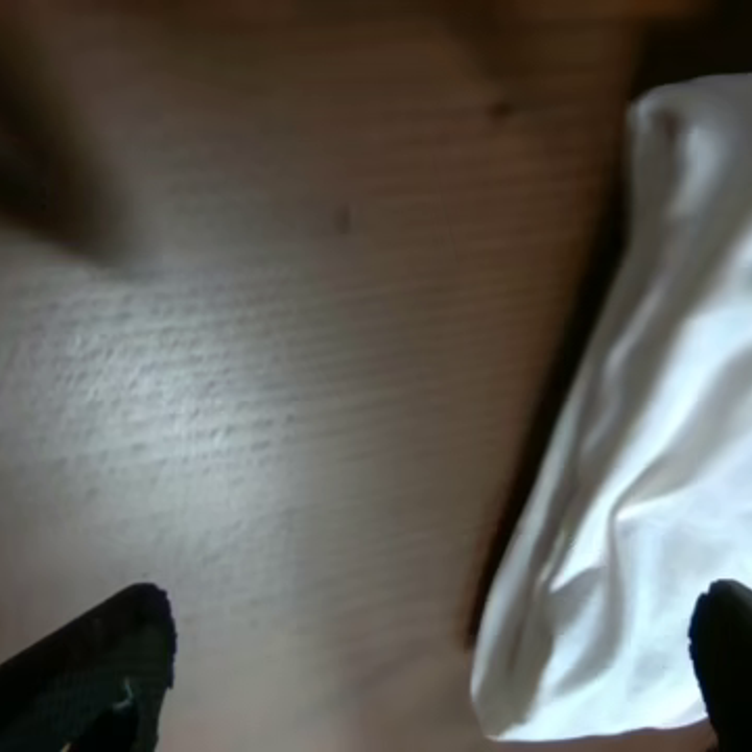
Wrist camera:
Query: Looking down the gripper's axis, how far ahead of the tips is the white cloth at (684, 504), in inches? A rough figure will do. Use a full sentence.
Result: The approach-axis offset between the TCP and the white cloth is 3in.
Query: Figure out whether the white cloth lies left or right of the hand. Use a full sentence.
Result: Aligning the TCP with the white cloth requires a shift to the right.
